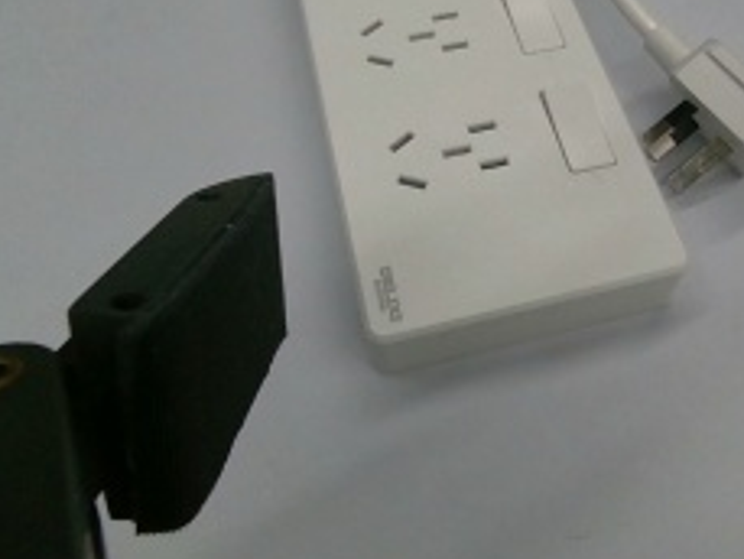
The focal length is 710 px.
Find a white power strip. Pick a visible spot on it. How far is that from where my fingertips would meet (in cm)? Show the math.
Where the fingertips would meet: at (537, 227), depth: about 11.2 cm
White power strip: at (514, 238), depth: about 18.7 cm
Forward = object depth - fingertip depth = 18.7 - 11.2 = 7.5 cm
Right of the fingertips: about 0.1 cm
Down from the fingertips: about 0.4 cm
Straight-line distance = sqrt(forward^2 + right^2 + down^2) = sqrt(7.5^2 + 0.1^2 + 0.4^2) = 7.5 cm
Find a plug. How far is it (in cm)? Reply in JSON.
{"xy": [729, 108], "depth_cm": 19.9}
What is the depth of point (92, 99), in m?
0.236
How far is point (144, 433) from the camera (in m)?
0.067
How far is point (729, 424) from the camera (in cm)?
18.8
